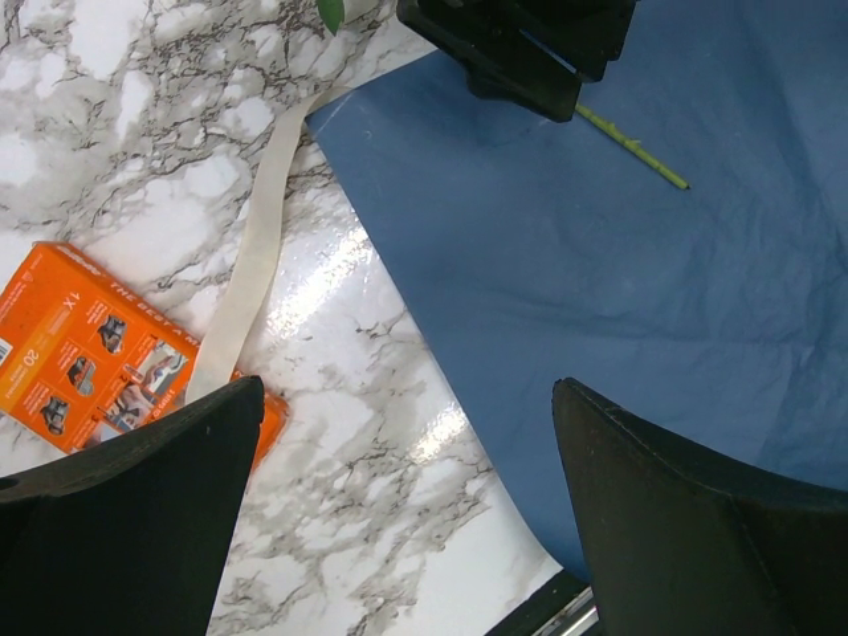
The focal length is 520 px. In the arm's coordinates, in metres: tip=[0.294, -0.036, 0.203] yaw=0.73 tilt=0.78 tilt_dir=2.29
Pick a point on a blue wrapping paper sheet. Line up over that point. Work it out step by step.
Blue wrapping paper sheet: pixel (546, 259)
Where the gripper would land: (414, 326)
Offset right in the image ≈ 0.084 m
Offset up in the image ≈ 0.043 m
Image right, in the arm's axes = (cos(yaw), sin(yaw)) = (cos(0.73), sin(0.73)) = (0.745, 0.667)
Image up, in the arm's axes = (-sin(yaw), cos(yaw)) = (-0.667, 0.745)
Move = offset right · image right + offset up · image up = 0.084 · (0.745, 0.667) + 0.043 · (-0.667, 0.745) = (0.034, 0.088) m
New position = tip + move = (0.294, -0.036) + (0.034, 0.088) = (0.328, 0.052) m
Distance to move = √(0.034² + 0.088²) = 0.094 m
Lined up before moving (within 0.02 m)? 0.094 ≥ 0.02, so no
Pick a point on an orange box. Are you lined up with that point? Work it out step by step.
Orange box: pixel (96, 365)
Where the gripper would land: (414, 326)
Offset right in the image ≈ -0.191 m
Offset up in the image ≈ -0.021 m
Image right, in the arm's axes = (cos(yaw), sin(yaw)) = (cos(0.73), sin(0.73)) = (0.745, 0.667)
Image up, in the arm's axes = (-sin(yaw), cos(yaw)) = (-0.667, 0.745)
Move = offset right · image right + offset up · image up = -0.191 · (0.745, 0.667) + (-0.021) · (-0.667, 0.745) = (-0.128, -0.143) m
New position = tip + move = (0.294, -0.036) + (-0.128, -0.143) = (0.166, -0.179) m
Distance to move = √((-0.128)² + (-0.143)²) = 0.192 m
Lined up (within 0.02 m)? 0.192 ≥ 0.02, so no
